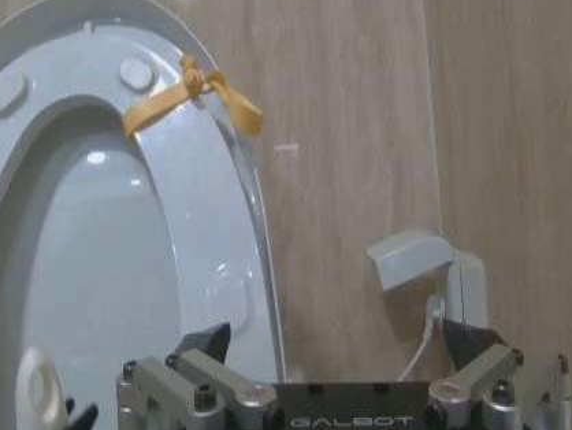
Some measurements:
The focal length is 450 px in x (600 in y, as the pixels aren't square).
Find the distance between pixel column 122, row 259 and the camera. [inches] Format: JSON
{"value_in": 18.6}
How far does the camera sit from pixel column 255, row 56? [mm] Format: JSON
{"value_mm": 752}
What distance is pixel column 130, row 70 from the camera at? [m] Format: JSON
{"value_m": 0.464}
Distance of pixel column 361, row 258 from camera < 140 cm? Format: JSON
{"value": true}
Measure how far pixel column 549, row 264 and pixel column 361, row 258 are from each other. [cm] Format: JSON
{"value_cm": 29.1}
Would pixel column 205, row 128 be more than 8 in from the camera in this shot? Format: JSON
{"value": true}
